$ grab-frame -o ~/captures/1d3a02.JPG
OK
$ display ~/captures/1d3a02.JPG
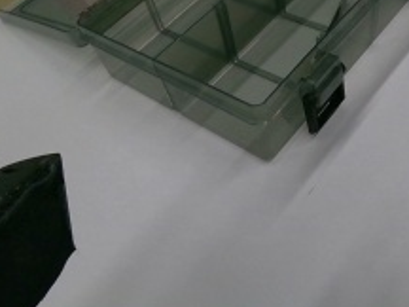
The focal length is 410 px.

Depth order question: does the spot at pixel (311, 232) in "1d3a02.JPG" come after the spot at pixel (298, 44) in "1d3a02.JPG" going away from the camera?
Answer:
No
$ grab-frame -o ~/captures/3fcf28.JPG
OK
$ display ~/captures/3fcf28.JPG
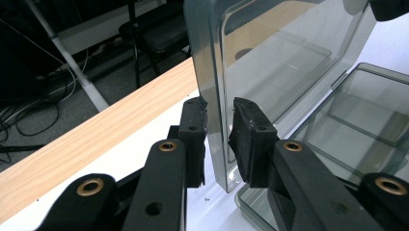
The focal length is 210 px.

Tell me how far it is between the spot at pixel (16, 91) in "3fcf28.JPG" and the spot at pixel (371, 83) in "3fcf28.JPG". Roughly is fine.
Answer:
Roughly 1.69 metres
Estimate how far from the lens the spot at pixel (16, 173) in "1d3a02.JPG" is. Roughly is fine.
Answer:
Roughly 0.08 metres
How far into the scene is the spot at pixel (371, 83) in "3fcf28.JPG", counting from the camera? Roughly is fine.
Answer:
Roughly 0.22 metres
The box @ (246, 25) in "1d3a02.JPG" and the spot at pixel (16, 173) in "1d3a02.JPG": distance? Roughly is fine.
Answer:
Roughly 0.19 metres
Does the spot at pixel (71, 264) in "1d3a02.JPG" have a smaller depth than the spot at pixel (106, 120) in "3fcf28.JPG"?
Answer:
Yes
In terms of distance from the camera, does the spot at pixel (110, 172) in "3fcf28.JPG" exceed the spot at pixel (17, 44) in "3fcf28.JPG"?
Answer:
No
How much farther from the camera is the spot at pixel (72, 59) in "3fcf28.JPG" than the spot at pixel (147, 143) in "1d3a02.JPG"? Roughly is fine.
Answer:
1.07 metres
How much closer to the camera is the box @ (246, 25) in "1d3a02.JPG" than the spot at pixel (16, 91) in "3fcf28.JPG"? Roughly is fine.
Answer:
1.03 metres
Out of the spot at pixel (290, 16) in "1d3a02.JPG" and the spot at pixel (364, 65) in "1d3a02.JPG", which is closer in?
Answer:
The spot at pixel (364, 65) in "1d3a02.JPG"
